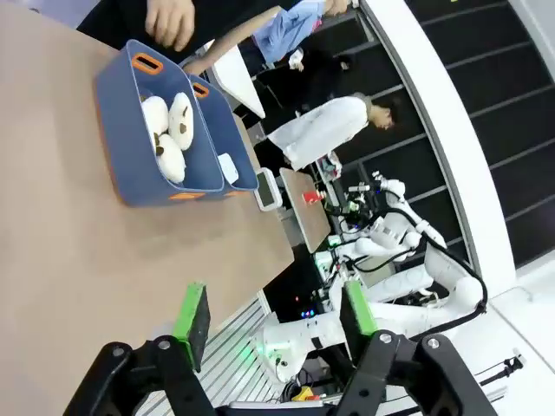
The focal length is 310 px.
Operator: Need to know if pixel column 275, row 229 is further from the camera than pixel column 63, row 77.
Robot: yes
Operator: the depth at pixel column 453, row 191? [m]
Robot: about 3.89 m
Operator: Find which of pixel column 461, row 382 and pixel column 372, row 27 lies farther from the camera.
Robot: pixel column 372, row 27
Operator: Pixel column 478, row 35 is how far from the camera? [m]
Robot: about 3.65 m
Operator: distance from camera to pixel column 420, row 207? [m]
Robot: about 4.17 m
